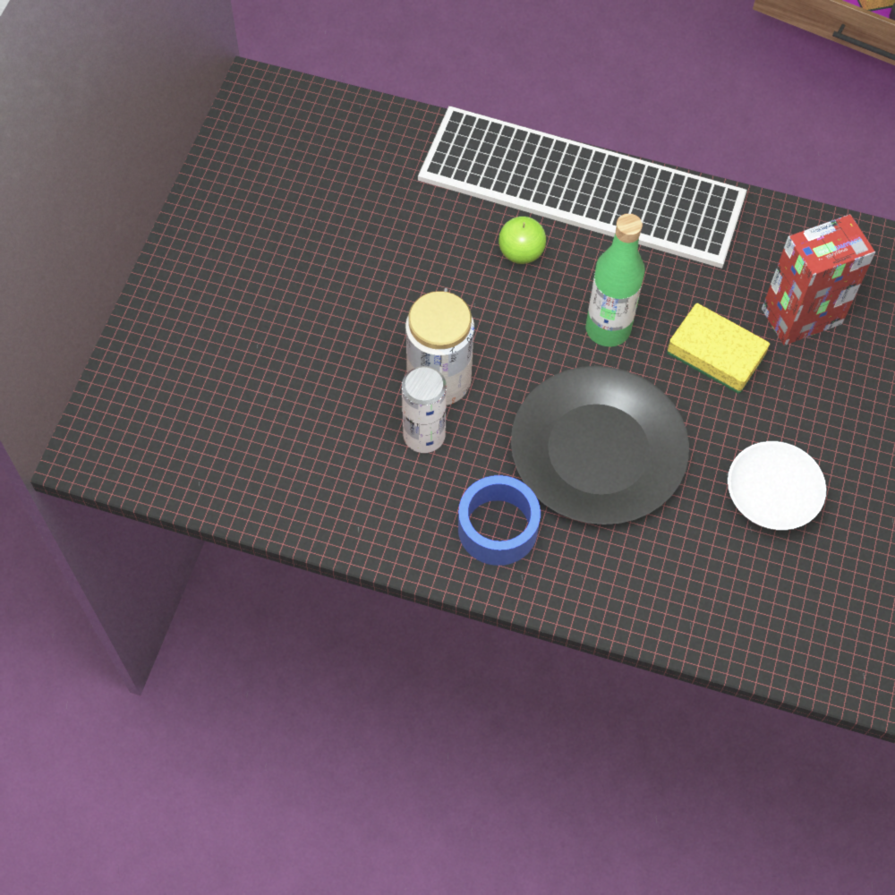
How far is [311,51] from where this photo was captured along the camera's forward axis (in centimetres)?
327.4

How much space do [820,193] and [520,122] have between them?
642 mm

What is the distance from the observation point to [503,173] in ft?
6.81

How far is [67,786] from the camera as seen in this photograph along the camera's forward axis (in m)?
2.54

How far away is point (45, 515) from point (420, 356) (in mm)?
542

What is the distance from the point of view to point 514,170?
2082 millimetres

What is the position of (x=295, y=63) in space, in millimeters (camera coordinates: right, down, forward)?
(-328, -829, 3257)

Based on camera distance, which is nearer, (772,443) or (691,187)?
(772,443)

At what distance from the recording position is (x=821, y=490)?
6.060 ft

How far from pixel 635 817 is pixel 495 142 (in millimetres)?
1154

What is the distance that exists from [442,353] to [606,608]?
36.2 cm

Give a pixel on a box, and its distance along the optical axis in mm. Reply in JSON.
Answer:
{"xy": [817, 279], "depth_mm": 1843}

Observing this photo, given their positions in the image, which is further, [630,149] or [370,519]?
[630,149]

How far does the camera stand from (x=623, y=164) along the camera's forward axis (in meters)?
2.09

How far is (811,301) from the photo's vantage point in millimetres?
1889

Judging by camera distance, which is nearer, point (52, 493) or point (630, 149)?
point (52, 493)

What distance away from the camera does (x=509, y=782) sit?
2.55 meters

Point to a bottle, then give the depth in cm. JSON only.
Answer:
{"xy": [617, 285], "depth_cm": 184.6}

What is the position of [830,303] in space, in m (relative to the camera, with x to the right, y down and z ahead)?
(0.487, -0.183, 1.920)
